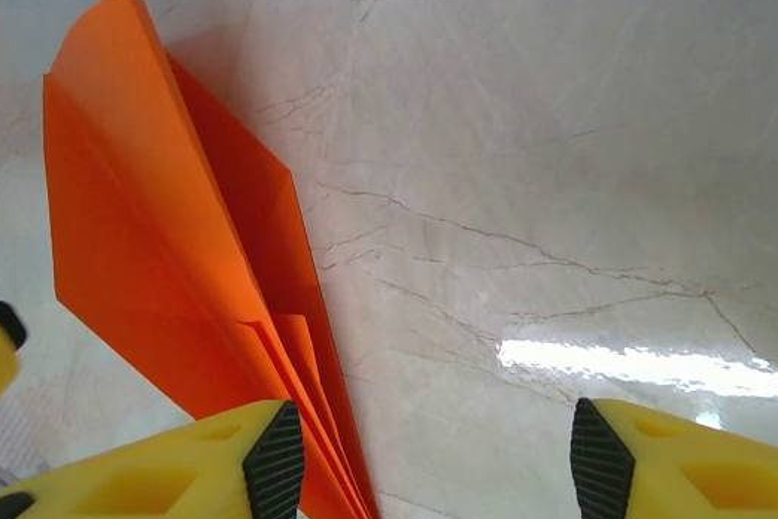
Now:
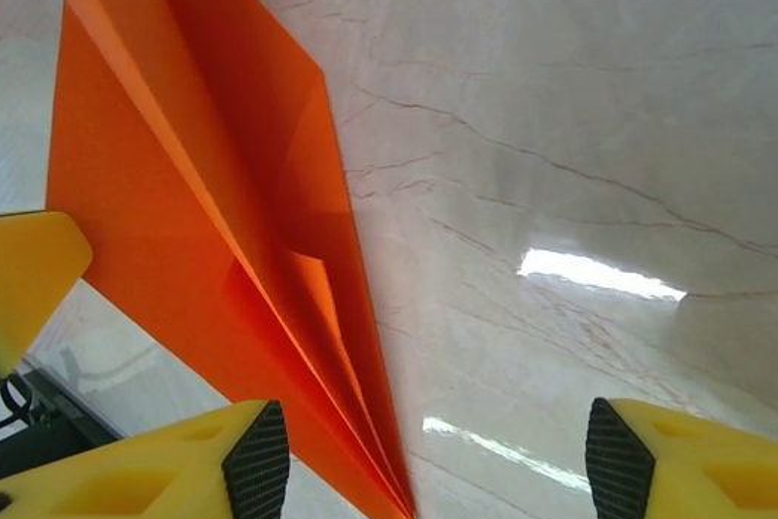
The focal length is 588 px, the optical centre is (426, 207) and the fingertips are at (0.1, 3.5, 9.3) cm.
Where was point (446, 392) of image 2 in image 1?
[403, 428]
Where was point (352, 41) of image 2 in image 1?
[311, 147]
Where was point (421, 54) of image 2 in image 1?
[362, 154]
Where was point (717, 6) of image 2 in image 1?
[550, 111]
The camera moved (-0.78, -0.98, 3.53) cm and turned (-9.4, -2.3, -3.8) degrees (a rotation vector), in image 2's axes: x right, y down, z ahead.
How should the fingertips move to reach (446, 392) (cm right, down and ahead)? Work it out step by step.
In image 1: (403, 428)
Lens distortion: small
Corrected for the turn = (403, 428) rotated by (9.4, 2.3, 3.8) degrees = (416, 322)
Shift in y = 322 - 392 = -70 px
Pixels from centre = 322 - 207 = 115 px
Depth = (focal length · move down - pixels from centre · move ahead) / shift = (588 · (-0.98) - 115 · 3.53) / (-70) = (-576.24 - 405.95) / (-70) = -982.19 / (-70) = 14.0 cm
Right of the camera = (x - centre x) · depth / focal length = (446 - 426) · 14.0 / 588 = 0.5 cm
Down from the camera = (y - centre y) · depth / focal length = (392 - 207) · 14.0 / 588 = 4.4 cm
Offset = (right, down, depth) - fingertips = (0.5, 4.4, 14.0) - (0.1, 3.5, 9.3) = (0.4, 0.9, 4.7) cm
Between the fingers? no
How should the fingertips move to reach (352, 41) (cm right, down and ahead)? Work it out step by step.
In image 1: (311, 147)
Lens distortion: small, but the shift is too small to rely on once the turn is undone
Estimated depth ≈ 12.8 cm
Right of the camera = (x - centre x) · depth / focal length = (352 - 426) · 12.8 / 588 = -1.6 cm
Down from the camera = (y - centre y) · depth / focal length = (41 - 207) · 12.8 / 588 = -3.6 cm
Offset = (right, down, depth) - fingertips = (-1.6, -3.6, 12.8) - (0.1, 3.5, 9.3) = (-1.7, -7.1, 3.5) cm
Between the fingers? no
